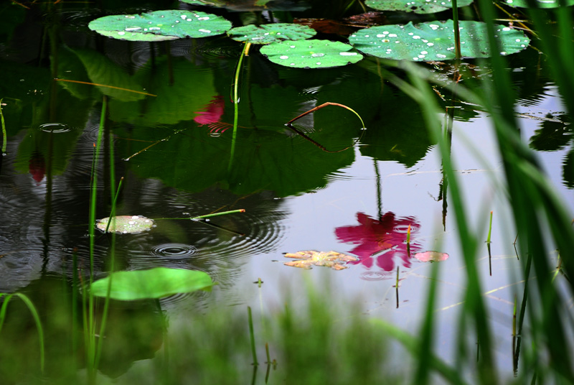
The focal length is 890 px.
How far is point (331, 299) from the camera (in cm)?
178.7
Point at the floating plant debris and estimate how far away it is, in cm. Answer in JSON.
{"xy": [320, 259], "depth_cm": 192.2}
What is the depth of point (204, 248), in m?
1.98
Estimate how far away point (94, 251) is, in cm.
195.5
